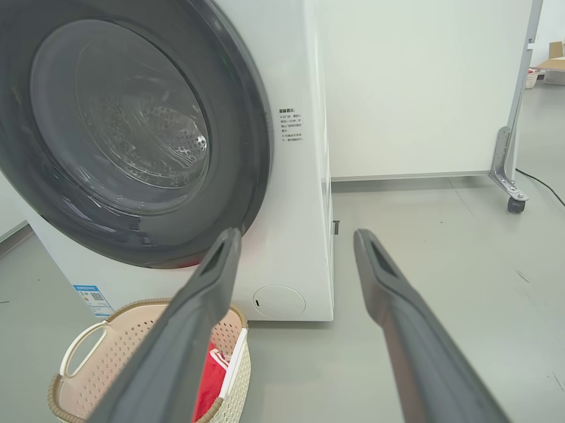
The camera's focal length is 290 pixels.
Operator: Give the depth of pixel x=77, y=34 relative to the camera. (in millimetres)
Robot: ~381 millimetres
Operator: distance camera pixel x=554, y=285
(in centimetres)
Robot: ~62.3 centimetres
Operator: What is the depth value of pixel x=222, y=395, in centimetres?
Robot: ~37.1 centimetres
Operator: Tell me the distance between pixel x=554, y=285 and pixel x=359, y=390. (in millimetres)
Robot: ~515 millimetres
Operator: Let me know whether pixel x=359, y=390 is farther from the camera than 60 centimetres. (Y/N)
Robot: N
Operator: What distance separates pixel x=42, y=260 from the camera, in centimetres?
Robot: ~97.3 centimetres
